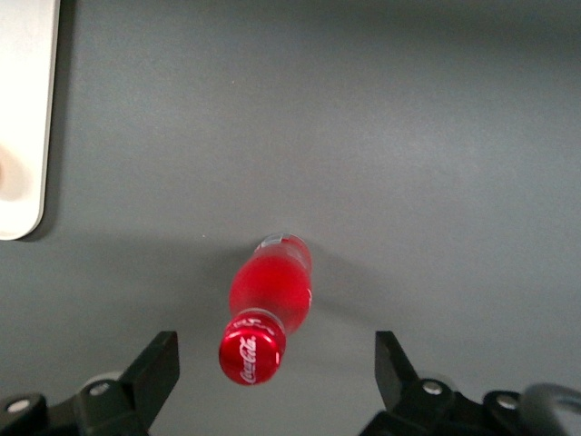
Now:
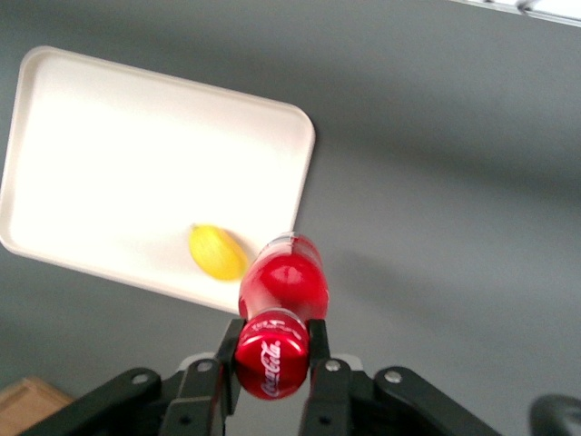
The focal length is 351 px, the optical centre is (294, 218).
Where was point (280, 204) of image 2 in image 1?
[27, 75]
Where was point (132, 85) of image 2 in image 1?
out of view
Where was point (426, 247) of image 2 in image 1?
[235, 117]
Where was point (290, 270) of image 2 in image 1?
moved
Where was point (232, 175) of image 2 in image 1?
out of view
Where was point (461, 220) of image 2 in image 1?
[279, 73]
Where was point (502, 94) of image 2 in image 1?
out of view
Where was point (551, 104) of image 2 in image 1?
out of view
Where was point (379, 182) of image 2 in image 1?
[160, 30]
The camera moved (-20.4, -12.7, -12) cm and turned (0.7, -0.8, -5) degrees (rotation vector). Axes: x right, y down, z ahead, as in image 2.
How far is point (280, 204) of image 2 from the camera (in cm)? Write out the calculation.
Same point in image 1: (27, 75)
Lens distortion: small
With the camera's turn undone = (27, 75) rotated by (-0.7, 0.8, 5) degrees = (49, 59)
Shift in x = 49 - 280 = -231 px
Pixels from centre = 49 - 294 = -245 px
Depth = (focal length * move right - pixels from centre * move ahead) / shift = (351 * (-20.4) - (-245) * (-12)) / (-231) = (-7160.4 - 2940) / (-231) = -10100.4 / (-231) = 43.7 cm
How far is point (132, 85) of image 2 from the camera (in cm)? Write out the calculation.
Same point in image 1: out of view, so can't triangulate
Depth by eye ≈ 43.4 cm
